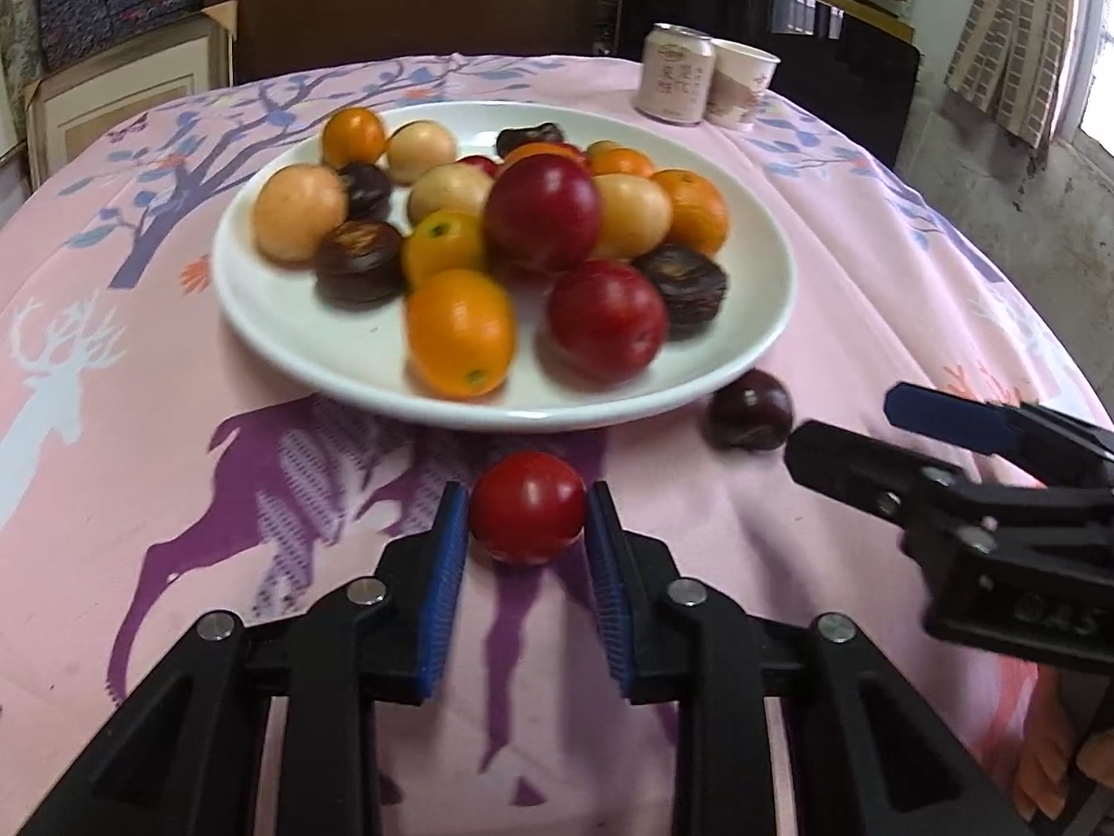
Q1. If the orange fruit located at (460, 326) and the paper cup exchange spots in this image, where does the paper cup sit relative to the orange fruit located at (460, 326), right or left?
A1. Left

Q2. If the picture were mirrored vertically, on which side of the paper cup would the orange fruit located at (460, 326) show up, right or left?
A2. Left

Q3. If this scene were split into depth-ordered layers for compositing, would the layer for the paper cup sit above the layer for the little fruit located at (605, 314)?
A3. No

